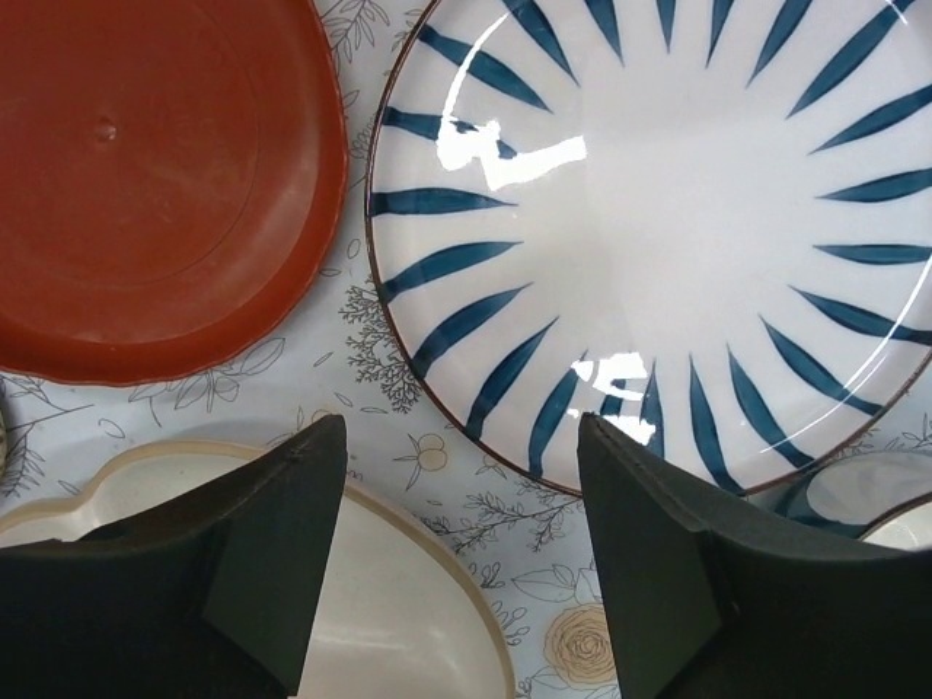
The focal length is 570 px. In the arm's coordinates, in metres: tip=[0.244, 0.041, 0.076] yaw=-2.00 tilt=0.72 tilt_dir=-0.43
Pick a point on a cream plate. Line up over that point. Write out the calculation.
Cream plate: pixel (405, 626)
Going straight down, the gripper lands at: (463, 387)
Offset right in the image: about -0.021 m
Offset up in the image: about -0.088 m
Image right, in the arm's axes = (cos(yaw), sin(yaw)) = (cos(-2.00), sin(-2.00)) = (-0.416, -0.909)
Image up, in the arm's axes = (-sin(yaw), cos(yaw)) = (0.909, -0.416)
Move = offset right * image right + offset up * image up = -0.021 * (-0.416, -0.909) + (-0.088) * (0.909, -0.416) = (-0.071, 0.056) m
Target = tip + move = (0.244, 0.041) + (-0.071, 0.056) = (0.173, 0.097) m
Distance to move = sqrt((-0.071)^2 + 0.056^2) = 0.090 m
Lined up already (within 0.02 m)? 0.090 >= 0.02, so no
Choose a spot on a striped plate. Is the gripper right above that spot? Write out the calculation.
Striped plate: pixel (651, 210)
Going straight down, the gripper lands at: (463, 387)
Offset right in the image: about 0.064 m
Offset up in the image: about 0.061 m
Image right, in the arm's axes = (cos(yaw), sin(yaw)) = (cos(-2.00), sin(-2.00)) = (-0.416, -0.909)
Image up, in the arm's axes = (-sin(yaw), cos(yaw)) = (0.909, -0.416)
Move = offset right * image right + offset up * image up = 0.064 * (-0.416, -0.909) + 0.061 * (0.909, -0.416) = (0.029, -0.084) m
Target = tip + move = (0.244, 0.041) + (0.029, -0.084) = (0.273, -0.043) m
Distance to move = sqrt(0.029^2 + (-0.084)^2) = 0.089 m
Lined up (within 0.02 m)? 0.089 >= 0.02, so no
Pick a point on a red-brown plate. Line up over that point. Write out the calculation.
Red-brown plate: pixel (172, 139)
Going straight down, the gripper lands at: (463, 387)
Offset right in the image: about -0.100 m
Offset up in the image: about 0.085 m
Image right, in the arm's axes = (cos(yaw), sin(yaw)) = (cos(-2.00), sin(-2.00)) = (-0.416, -0.909)
Image up, in the arm's axes = (-sin(yaw), cos(yaw)) = (0.909, -0.416)
Move = offset right * image right + offset up * image up = -0.100 * (-0.416, -0.909) + 0.085 * (0.909, -0.416) = (0.119, 0.056) m
Target = tip + move = (0.244, 0.041) + (0.119, 0.056) = (0.363, 0.097) m
Distance to move = sqrt(0.119^2 + 0.056^2) = 0.132 m
Lined up already (within 0.02 m)? 0.132 >= 0.02, so no
